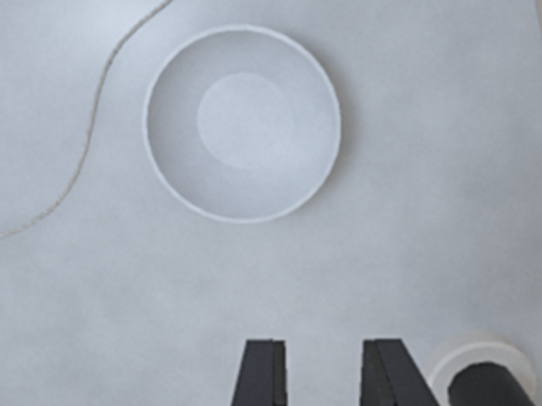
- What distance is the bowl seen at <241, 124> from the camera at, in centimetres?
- about 36 cm
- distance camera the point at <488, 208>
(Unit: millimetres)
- about 378 mm
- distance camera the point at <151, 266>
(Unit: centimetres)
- about 40 cm
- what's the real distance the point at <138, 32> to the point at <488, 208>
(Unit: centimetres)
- about 29 cm
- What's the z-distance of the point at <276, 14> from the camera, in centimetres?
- about 34 cm
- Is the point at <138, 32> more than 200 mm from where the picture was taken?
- yes
